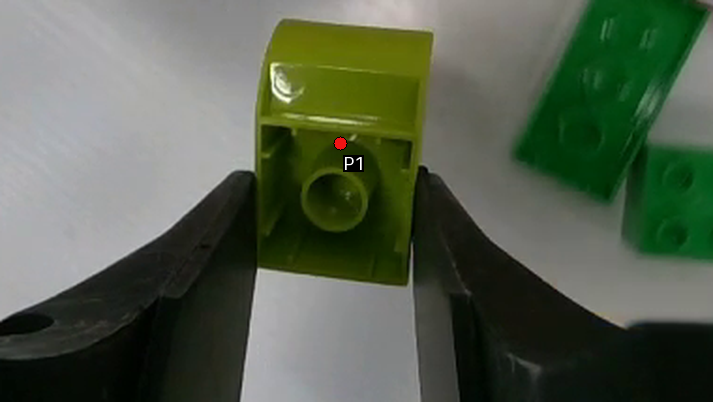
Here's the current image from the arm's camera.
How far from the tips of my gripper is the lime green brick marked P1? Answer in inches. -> Approx. 0.6 inches
